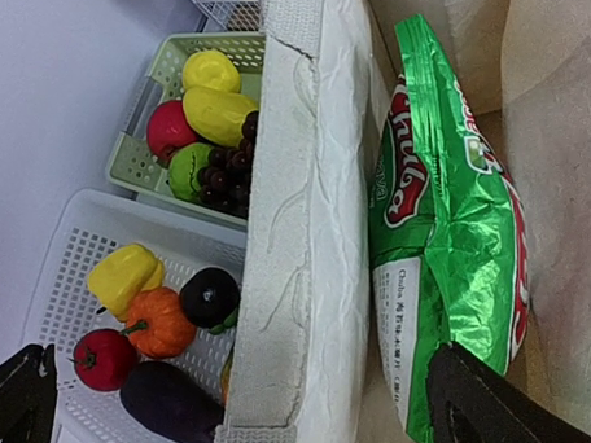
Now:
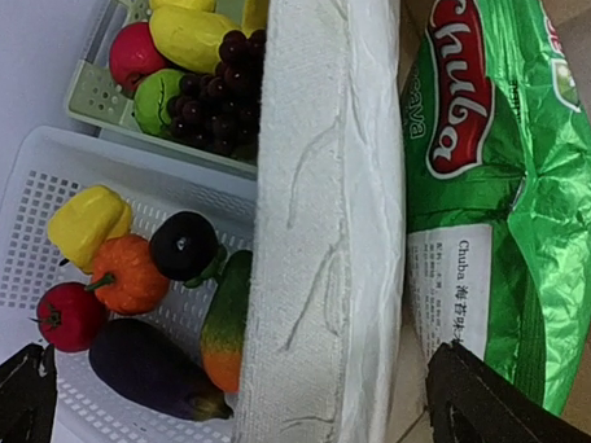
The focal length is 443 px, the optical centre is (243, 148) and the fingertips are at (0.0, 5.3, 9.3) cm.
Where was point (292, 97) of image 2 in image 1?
[273, 171]
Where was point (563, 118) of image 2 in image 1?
[472, 179]
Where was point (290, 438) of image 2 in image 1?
[268, 395]
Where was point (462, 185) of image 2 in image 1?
[403, 231]
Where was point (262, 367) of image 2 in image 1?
[249, 340]
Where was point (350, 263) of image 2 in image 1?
[312, 280]
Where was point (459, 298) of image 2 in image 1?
[398, 311]
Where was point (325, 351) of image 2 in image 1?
[292, 336]
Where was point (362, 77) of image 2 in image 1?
[327, 156]
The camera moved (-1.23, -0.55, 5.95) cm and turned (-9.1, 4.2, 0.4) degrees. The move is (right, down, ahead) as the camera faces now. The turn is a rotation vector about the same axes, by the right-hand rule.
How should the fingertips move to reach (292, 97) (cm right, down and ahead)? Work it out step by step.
Same point in image 1: (273, 171)
Lens distortion: small
With the camera's turn undone = (273, 171) rotated by (9.1, -4.2, -0.4) degrees = (240, 100)
Parallax in x = 240 - 292 = -52 px
Pixels from centre = 240 - 243 = -3 px
Depth = (focal length * move right - pixels from centre * move ahead) / parallax = (443 * (-1.23) - (-3) * 5.95) / (-52) = (-544.89 - (-17.85)) / (-52) = -527.04 / (-52) = 10.1 cm
Right of the camera = (x - centre x) * depth / focal length = (292 - 243) * 10.1 / 443 = 1.1 cm
Down from the camera = (y - centre y) * depth / focal length = (97 - 148) * 10.1 / 443 = -1.2 cm
From the fingertips = (right, down, depth) - fingertips = (1.1, -1.2, 10.1) - (0.0, 5.3, 9.3) = (1.1, -6.5, 0.8) cm
Is that point where the fingertips would close? no
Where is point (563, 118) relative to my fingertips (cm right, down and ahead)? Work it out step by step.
Same point in image 1: (472, 179)
Lens distortion: too large to triangulate
Depth by eye: about 10.1 cm
Right of the camera: about 8.9 cm
Down from the camera: about -0.9 cm
From the fingertips = (right, down, depth) - fingertips = (8.9, -0.9, 10.1) - (0.0, 5.3, 9.3) = (8.9, -6.2, 0.8) cm
Is that point where the fingertips would close? no
